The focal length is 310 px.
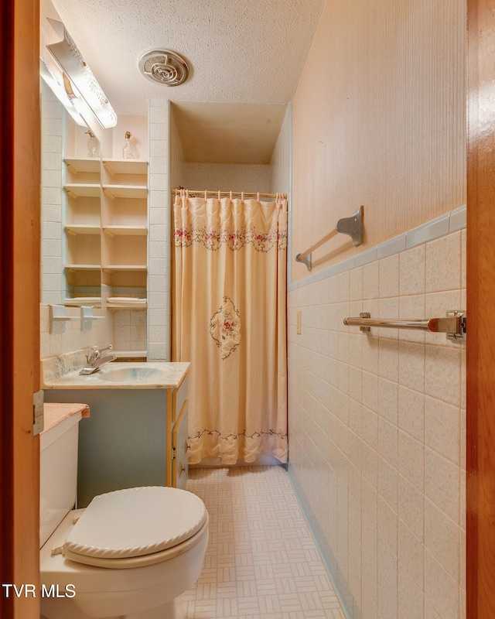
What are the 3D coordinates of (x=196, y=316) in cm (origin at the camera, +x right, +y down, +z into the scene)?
(-35, 5, 217)

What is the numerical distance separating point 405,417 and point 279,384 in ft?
4.81

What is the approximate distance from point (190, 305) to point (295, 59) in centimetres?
159

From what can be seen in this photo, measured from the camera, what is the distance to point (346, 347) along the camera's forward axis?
1.12 meters

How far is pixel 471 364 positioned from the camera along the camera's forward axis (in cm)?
44

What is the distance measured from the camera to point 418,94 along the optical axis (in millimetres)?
723

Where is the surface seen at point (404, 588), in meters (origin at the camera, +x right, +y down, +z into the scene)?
(0.38, 0.67, 0.75)

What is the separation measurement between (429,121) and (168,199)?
176cm

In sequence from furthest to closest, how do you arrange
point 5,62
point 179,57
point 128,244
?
point 128,244, point 179,57, point 5,62

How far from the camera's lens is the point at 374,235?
0.94 m

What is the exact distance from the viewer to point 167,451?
1.33 meters

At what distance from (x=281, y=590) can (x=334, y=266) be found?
131cm

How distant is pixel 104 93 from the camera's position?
6.13 ft

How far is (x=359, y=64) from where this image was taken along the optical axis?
1038 millimetres

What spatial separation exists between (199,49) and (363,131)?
1248mm

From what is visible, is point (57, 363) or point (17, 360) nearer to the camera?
point (17, 360)

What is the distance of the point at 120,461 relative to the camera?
132 cm

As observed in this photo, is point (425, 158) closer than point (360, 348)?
Yes

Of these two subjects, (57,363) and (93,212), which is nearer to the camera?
(57,363)

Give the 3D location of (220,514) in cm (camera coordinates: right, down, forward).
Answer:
(-15, 112, 169)

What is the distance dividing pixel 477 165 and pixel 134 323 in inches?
83.7

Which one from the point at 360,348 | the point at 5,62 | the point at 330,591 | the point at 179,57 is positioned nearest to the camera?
the point at 5,62

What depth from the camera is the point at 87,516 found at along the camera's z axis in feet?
3.23
